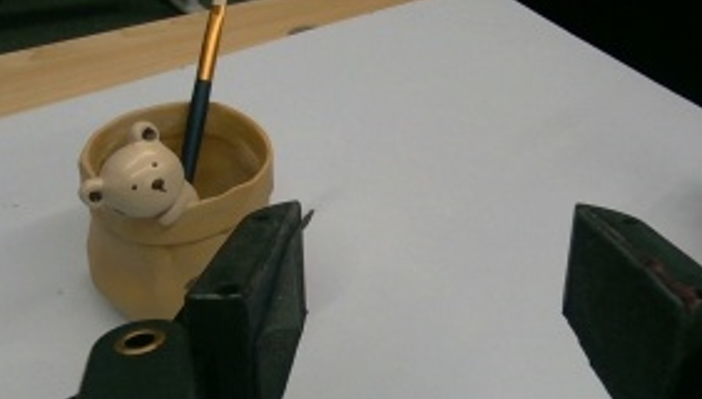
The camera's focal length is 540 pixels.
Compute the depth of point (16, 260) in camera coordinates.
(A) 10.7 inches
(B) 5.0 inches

A

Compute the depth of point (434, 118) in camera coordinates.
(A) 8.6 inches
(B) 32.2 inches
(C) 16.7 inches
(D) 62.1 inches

C

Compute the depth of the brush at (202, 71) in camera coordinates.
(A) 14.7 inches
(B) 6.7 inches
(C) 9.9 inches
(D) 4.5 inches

C

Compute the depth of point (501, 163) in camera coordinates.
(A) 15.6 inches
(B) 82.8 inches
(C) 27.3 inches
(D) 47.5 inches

A

